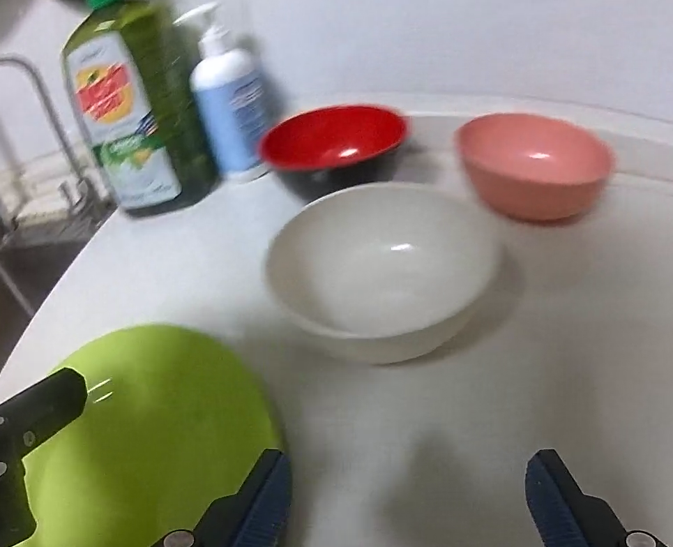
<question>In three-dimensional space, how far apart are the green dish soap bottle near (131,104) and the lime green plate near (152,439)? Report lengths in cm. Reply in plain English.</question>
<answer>Estimated: 28.0 cm.</answer>
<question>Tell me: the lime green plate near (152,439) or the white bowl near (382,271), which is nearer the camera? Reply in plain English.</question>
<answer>the lime green plate</answer>
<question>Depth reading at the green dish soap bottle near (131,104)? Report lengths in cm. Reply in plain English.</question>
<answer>The camera is 33.3 cm from the green dish soap bottle near (131,104).</answer>
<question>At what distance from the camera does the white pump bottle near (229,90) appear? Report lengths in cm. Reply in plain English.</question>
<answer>36.1 cm.</answer>
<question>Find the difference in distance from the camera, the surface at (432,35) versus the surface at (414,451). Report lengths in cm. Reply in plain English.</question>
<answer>14.9 cm, approximately.</answer>
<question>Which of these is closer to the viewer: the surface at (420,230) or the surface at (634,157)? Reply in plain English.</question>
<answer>Should be the surface at (420,230).</answer>
